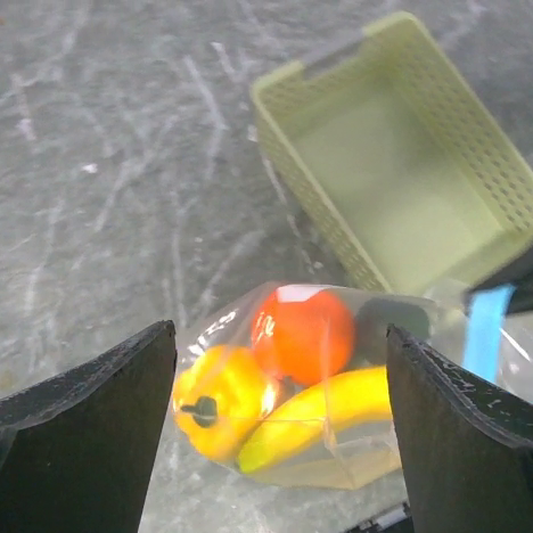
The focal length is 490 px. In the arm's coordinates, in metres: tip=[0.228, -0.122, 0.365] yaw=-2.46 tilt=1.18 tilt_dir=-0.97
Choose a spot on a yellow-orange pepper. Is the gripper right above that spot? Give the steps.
Yellow-orange pepper: pixel (216, 393)
Where the gripper would land: (237, 380)
Offset right in the image: about -0.013 m
Offset up in the image: about -0.008 m
Image right, in the arm's axes = (cos(yaw), sin(yaw)) = (cos(-2.46), sin(-2.46)) = (-0.777, -0.630)
Image up, in the arm's axes = (-sin(yaw), cos(yaw)) = (0.630, -0.777)
Move = offset right * image right + offset up * image up = -0.013 * (-0.777, -0.630) + (-0.008) * (0.630, -0.777) = (0.005, 0.014) m
Goal = tip + move = (0.228, -0.122) + (0.005, 0.014) = (0.233, -0.108) m
Distance to move = sqrt(0.005^2 + 0.014^2) = 0.015 m
Lined up (within 0.02 m)? 0.015 < 0.02, so yes
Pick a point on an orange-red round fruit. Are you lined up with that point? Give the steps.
Orange-red round fruit: pixel (305, 333)
Where the gripper would land: (237, 380)
Offset right in the image: about 0.041 m
Offset up in the image: about 0.030 m
Image right, in the arm's axes = (cos(yaw), sin(yaw)) = (cos(-2.46), sin(-2.46)) = (-0.777, -0.630)
Image up, in the arm's axes = (-sin(yaw), cos(yaw)) = (0.630, -0.777)
Move = offset right * image right + offset up * image up = 0.041 * (-0.777, -0.630) + 0.030 * (0.630, -0.777) = (-0.013, -0.049) m
Goal = tip + move = (0.228, -0.122) + (-0.013, -0.049) = (0.215, -0.171) m
Distance to move = sqrt((-0.013)^2 + (-0.049)^2) = 0.051 m
Lined up (within 0.02 m)? 0.051 >= 0.02, so no
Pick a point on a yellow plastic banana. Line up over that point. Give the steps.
Yellow plastic banana: pixel (319, 417)
Where the gripper would land: (237, 380)
Offset right in the image: about 0.052 m
Offset up in the image: about -0.024 m
Image right, in the arm's axes = (cos(yaw), sin(yaw)) = (cos(-2.46), sin(-2.46)) = (-0.777, -0.630)
Image up, in the arm's axes = (-sin(yaw), cos(yaw)) = (0.630, -0.777)
Move = offset right * image right + offset up * image up = 0.052 * (-0.777, -0.630) + (-0.024) * (0.630, -0.777) = (-0.056, -0.014) m
Goal = tip + move = (0.228, -0.122) + (-0.056, -0.014) = (0.172, -0.136) m
Distance to move = sqrt((-0.056)^2 + (-0.014)^2) = 0.058 m
Lined up already (within 0.02 m)? 0.058 >= 0.02, so no
